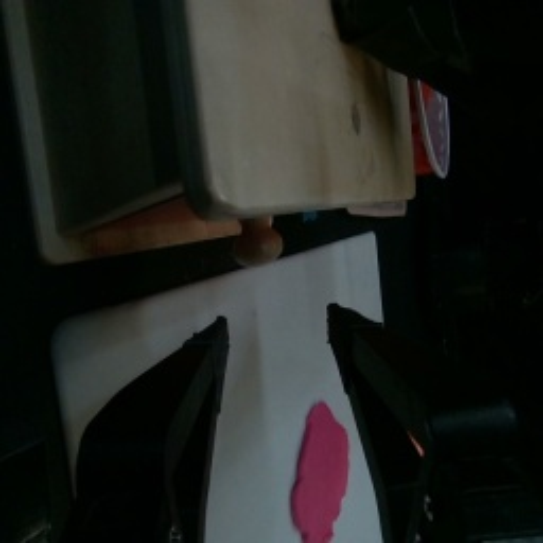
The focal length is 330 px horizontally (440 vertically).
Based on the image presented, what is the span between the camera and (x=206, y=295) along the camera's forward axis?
0.196 meters

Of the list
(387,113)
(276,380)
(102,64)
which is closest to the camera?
(102,64)

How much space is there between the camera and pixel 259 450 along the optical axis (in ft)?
0.750

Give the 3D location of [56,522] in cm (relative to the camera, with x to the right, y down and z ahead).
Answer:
(-8.9, 7.6, 13.4)

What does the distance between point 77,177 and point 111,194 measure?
0.082 feet

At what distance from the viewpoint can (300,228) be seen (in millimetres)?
285

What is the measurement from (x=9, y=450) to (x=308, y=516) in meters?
0.233

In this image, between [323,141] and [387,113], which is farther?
[387,113]

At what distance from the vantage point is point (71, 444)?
13.7 cm

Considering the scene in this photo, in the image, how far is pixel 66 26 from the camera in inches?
4.13

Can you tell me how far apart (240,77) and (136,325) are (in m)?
0.121

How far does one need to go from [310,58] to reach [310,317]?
206mm

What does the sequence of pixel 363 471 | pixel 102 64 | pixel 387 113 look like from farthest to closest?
pixel 363 471
pixel 387 113
pixel 102 64

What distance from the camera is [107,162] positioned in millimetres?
98

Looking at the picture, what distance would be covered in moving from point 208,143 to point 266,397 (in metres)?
0.192

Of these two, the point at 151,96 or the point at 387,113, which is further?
the point at 387,113

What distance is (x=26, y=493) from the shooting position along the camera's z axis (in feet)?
0.307

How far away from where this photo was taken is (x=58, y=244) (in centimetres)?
13.1

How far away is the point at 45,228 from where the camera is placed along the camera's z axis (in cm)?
12.8

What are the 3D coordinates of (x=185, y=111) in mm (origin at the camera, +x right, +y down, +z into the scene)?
(-17, -23, 63)

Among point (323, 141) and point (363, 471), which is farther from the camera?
point (363, 471)

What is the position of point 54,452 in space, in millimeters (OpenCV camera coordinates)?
(-90, 54, 134)

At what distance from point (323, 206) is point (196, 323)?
115 millimetres
